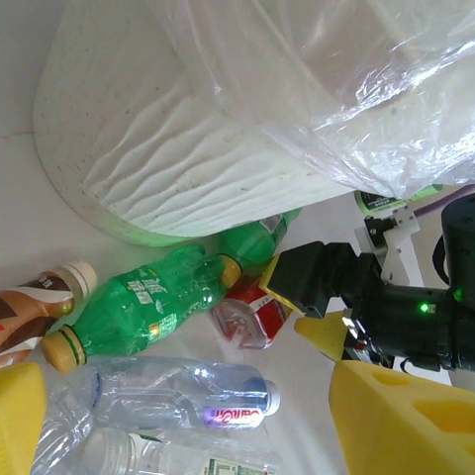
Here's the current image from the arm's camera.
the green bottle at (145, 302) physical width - 5.7 cm
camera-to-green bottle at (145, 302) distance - 29.1 cm
